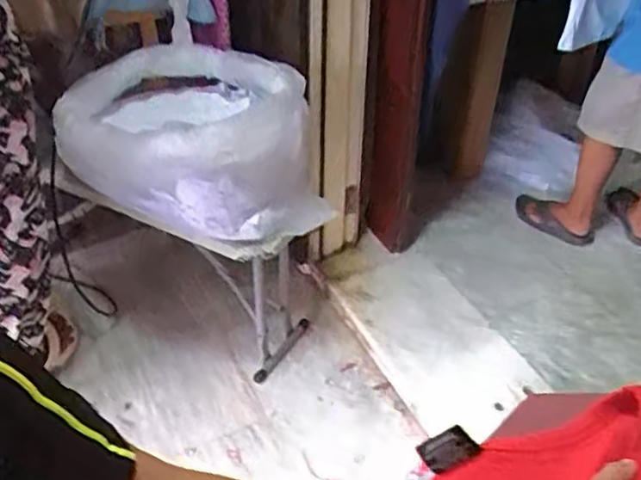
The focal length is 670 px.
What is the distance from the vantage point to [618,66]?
76.83 inches

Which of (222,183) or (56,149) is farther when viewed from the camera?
(56,149)

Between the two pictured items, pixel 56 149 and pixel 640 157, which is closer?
pixel 56 149

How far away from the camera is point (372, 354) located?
5.356ft

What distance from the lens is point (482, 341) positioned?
160.2cm

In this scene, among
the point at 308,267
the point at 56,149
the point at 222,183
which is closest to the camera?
the point at 222,183

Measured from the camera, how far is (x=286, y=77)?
1384mm

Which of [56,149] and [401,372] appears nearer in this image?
[56,149]

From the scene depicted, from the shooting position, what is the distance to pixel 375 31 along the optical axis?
1.365m

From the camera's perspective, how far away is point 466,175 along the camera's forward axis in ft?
5.690

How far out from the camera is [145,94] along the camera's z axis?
1.576 meters

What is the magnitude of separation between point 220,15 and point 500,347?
3.253ft

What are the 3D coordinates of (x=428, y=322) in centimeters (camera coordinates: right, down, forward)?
(27.1, 20.6, 167.9)

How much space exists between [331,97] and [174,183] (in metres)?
0.548

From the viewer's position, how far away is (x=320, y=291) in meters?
1.748

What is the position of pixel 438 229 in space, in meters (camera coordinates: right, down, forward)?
(0.355, -0.032, 2.008)

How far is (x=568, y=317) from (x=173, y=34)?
45.74 inches

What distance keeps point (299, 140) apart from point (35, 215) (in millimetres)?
564

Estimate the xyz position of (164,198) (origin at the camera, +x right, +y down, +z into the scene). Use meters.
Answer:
(-0.302, -0.081, 1.302)

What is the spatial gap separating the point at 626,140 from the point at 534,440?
164.7cm

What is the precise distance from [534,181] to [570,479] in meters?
1.832

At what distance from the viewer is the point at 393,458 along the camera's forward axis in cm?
147.1

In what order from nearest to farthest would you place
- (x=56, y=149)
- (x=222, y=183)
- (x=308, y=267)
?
(x=222, y=183)
(x=56, y=149)
(x=308, y=267)
